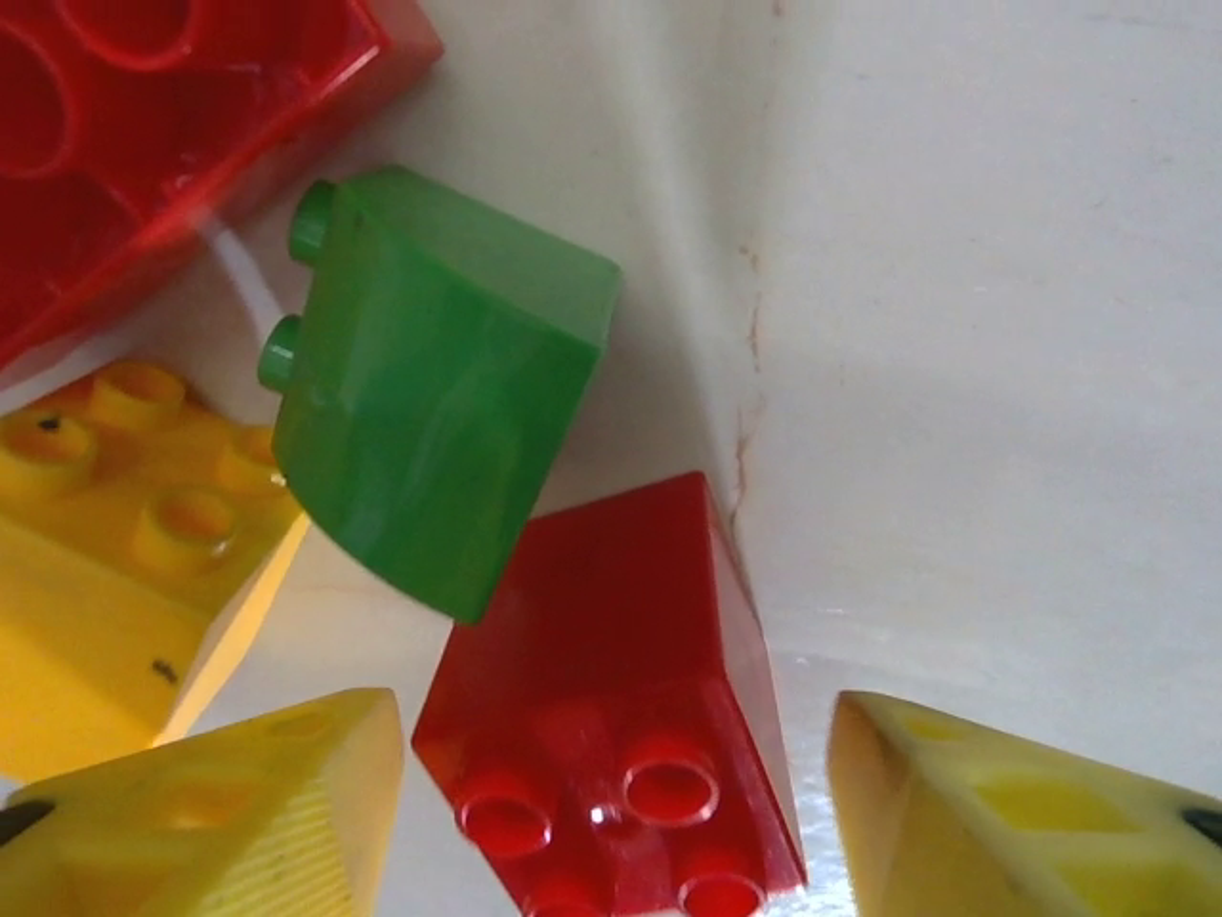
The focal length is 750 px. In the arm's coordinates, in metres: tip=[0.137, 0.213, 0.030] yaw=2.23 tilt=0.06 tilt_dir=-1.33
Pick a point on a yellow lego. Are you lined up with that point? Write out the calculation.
Yellow lego: at (115, 554)
Going straight down, the gripper lands at: (618, 726)
Gap right in the image ≈ -0.050 m
Gap up in the image ≈ 0.030 m
Image right, in the arm's axes = (cos(yaw), sin(yaw)) = (cos(2.23), sin(2.23)) = (-0.612, 0.790)
Image up, in the arm's axes = (-sin(yaw), cos(yaw)) = (-0.790, -0.612)
Move = gap right · image right + gap up · image up = -0.050 · (-0.612, 0.790) + 0.030 · (-0.790, -0.612) = (0.007, -0.058) m
New position = tip + move = (0.137, 0.213) + (0.007, -0.058) = (0.144, 0.155) m
Length of the move = √(0.007² + (-0.058)²) = 0.058 m
Lined up (within 0.02 m)? 0.058 ≥ 0.02, so no
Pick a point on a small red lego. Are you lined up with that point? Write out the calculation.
Small red lego: at (611, 669)
Going straight down, the gripper lands at: (618, 726)
Gap right in the image ≈ 0.000 m
Gap up in the image ≈ 0.023 m
Image right, in the arm's axes = (cos(yaw), sin(yaw)) = (cos(2.23), sin(2.23)) = (-0.612, 0.790)
Image up, in the arm's axes = (-sin(yaw), cos(yaw)) = (-0.790, -0.612)
Move = gap right · image right + gap up · image up = 0.000 · (-0.612, 0.790) + 0.023 · (-0.790, -0.612) = (-0.018, -0.014) m
New position = tip + move = (0.137, 0.213) + (-0.018, -0.014) = (0.119, 0.199) m
Length of the move = √((-0.018)² + (-0.014)²) = 0.023 m
Lined up (within 0.02 m)? 0.023 ≥ 0.02, so no
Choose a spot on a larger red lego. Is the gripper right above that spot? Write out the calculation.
Larger red lego: at (174, 134)
Going straight down, the gripper lands at: (618, 726)
Gap right in the image ≈ -0.039 m
Gap up in the image ≈ 0.068 m
Image right, in the arm's axes = (cos(yaw), sin(yaw)) = (cos(2.23), sin(2.23)) = (-0.612, 0.790)
Image up, in the arm's axes = (-sin(yaw), cos(yaw)) = (-0.790, -0.612)
Move = gap right · image right + gap up · image up = -0.039 · (-0.612, 0.790) + 0.068 · (-0.790, -0.612) = (-0.030, -0.072) m
New position = tip + move = (0.137, 0.213) + (-0.030, -0.072) = (0.107, 0.141) m
Length of the move = √((-0.030)² + (-0.072)²) = 0.078 m
Lined up (within 0.02 m)? 0.078 ≥ 0.02, so no
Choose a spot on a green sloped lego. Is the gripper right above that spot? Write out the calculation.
Green sloped lego: at (442, 383)
Going straight down, the gripper lands at: (618, 726)
Gap right in the image ≈ -0.015 m
Gap up in the image ≈ 0.049 m
Image right, in the arm's axes = (cos(yaw), sin(yaw)) = (cos(2.23), sin(2.23)) = (-0.612, 0.790)
Image up, in the arm's axes = (-sin(yaw), cos(yaw)) = (-0.790, -0.612)
Move = gap right · image right + gap up · image up = -0.015 · (-0.612, 0.790) + 0.049 · (-0.790, -0.612) = (-0.030, -0.042) m
New position = tip + move = (0.137, 0.213) + (-0.030, -0.042) = (0.107, 0.171) m
Length of the move = √((-0.030)² + (-0.042)²) = 0.052 m
Lined up (within 0.02 m)? 0.052 ≥ 0.02, so no
